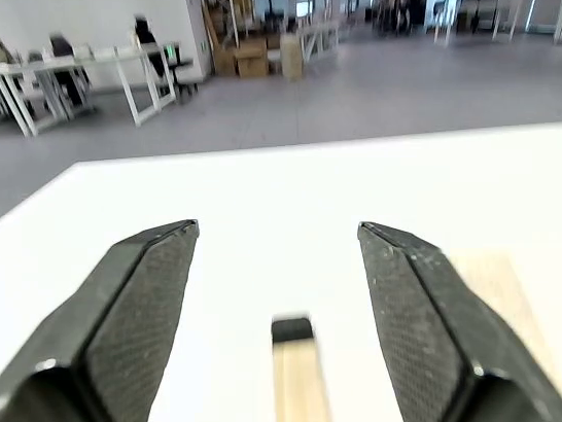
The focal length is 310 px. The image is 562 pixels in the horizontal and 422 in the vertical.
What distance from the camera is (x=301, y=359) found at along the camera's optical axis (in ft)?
0.55

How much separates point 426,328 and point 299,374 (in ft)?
0.40

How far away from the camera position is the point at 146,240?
2.87 inches

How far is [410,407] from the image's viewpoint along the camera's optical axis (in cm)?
6.2

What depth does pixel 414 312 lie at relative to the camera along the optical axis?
61 mm

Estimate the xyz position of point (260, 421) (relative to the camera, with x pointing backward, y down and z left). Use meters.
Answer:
(-0.157, 0.106, 0.010)

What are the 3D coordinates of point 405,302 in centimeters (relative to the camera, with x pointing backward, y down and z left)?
(-6.4, 1.9, -2.6)

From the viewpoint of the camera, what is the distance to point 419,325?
0.195 feet

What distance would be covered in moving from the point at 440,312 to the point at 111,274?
0.06 metres

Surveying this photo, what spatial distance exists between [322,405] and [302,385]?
13mm

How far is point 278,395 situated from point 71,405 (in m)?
0.12

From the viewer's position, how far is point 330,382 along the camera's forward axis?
168 mm

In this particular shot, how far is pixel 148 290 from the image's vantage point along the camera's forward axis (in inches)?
2.64

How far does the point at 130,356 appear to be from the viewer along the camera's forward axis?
0.198 feet

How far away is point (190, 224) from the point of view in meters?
0.10

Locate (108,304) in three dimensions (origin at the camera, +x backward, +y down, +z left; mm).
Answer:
(-56, 17, 31)
